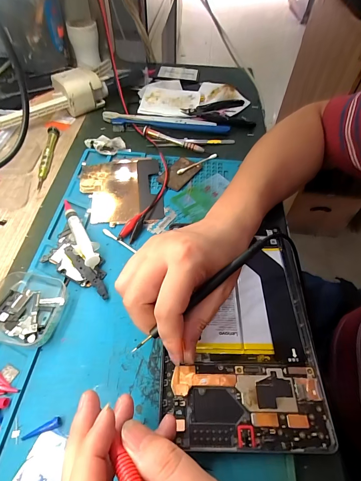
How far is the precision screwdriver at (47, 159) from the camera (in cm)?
38.9
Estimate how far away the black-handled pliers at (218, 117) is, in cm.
46.1
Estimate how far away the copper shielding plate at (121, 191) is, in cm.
34.9
